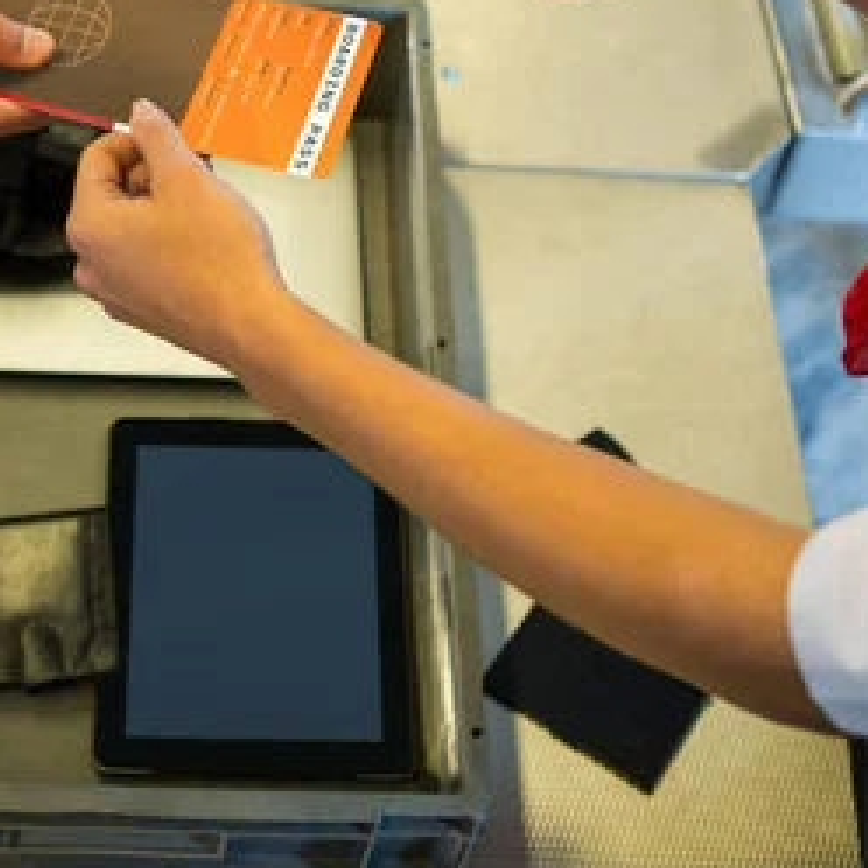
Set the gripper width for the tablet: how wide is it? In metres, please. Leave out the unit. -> 0.21
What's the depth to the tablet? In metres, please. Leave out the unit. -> 1.51
